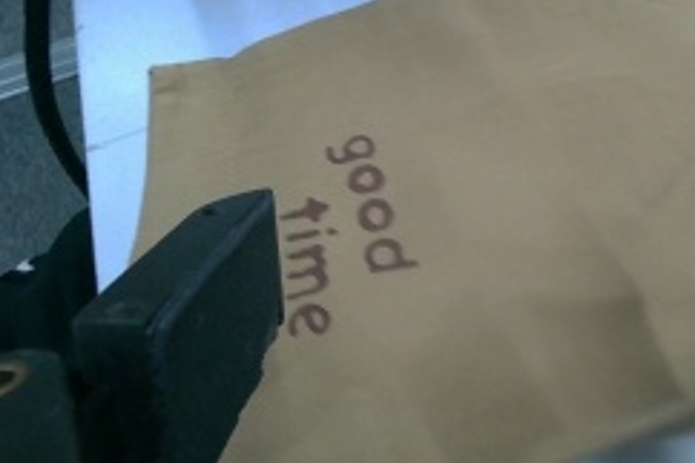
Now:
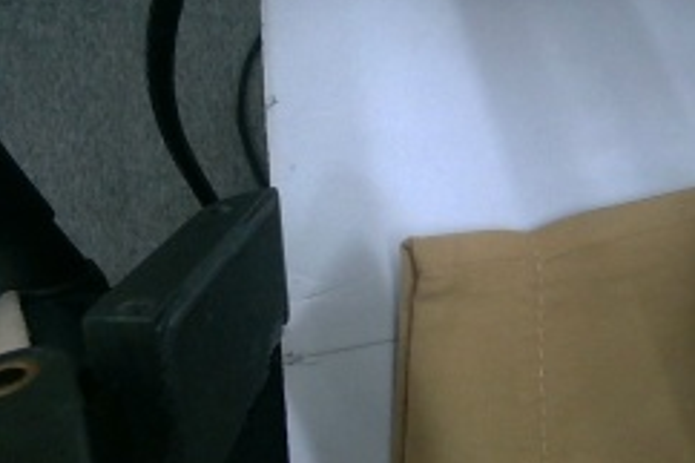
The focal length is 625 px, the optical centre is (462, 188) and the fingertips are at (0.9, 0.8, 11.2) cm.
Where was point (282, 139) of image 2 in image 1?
[86, 45]
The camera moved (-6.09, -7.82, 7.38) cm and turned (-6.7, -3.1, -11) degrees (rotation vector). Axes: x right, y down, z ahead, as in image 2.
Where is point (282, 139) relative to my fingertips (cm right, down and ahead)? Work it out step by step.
Match in image 1: (86, 45)
Lens distortion: small
Corrected for the turn = (86, 45) rotated by (6.7, 3.1, 11) degrees = (158, -96)
Parallax in y = -96 - 139 = -235 px
Pixels from centre = -96 - 188 = -284 px
Depth = (focal length · move down - pixels from centre · move ahead) / parallax = (625 · (-7.82) - (-284) · 7.38) / (-235) = (-4887.5 - (-2095.92)) / (-235) = -2791.58 / (-235) = 11.9 cm
Right of the camera = (x - centre x) · depth / focal length = (282 - 462) · 11.9 / 625 = -3.4 cm
Down from the camera = (y - centre y) · depth / focal length = (139 - 188) · 11.9 / 625 = -0.9 cm
From the fingertips = (right, down, depth) - fingertips = (-3.4, -0.9, 11.9) - (0.9, 0.8, 11.2) = (-4.3, -1.7, 0.7) cm
Would the fingertips close on that exact spot? maybe
